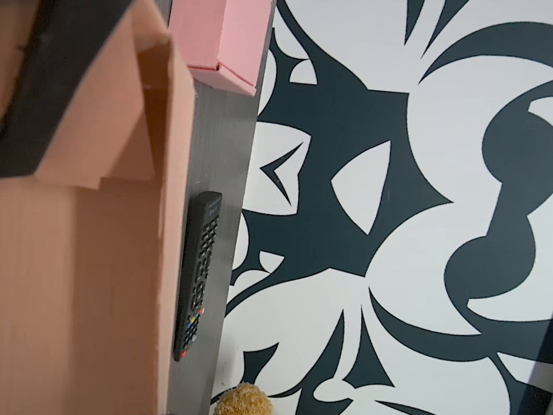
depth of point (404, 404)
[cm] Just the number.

62.8

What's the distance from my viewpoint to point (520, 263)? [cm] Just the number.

57.8

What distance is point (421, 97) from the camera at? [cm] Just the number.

56.7

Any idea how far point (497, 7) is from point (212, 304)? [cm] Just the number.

46.3

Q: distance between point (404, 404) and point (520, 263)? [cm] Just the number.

22.9

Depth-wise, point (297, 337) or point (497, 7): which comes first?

point (497, 7)

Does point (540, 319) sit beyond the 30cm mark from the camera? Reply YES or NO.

YES

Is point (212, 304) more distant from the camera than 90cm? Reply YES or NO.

NO

